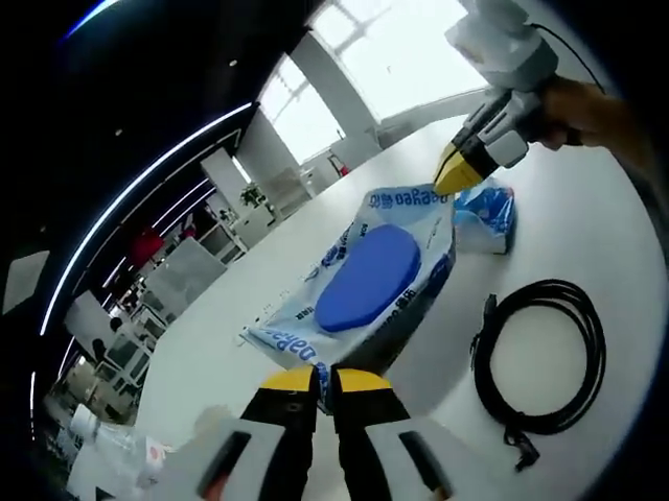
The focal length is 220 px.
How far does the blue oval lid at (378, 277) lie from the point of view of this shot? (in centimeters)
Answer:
15.5
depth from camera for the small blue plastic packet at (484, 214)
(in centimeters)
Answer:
22.7
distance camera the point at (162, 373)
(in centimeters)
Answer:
44.3
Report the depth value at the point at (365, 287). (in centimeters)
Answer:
15.6
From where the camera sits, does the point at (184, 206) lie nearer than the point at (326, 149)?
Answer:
no
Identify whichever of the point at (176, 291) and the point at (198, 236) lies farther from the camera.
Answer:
point at (198, 236)
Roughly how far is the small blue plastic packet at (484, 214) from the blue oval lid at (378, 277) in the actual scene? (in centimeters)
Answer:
19.0
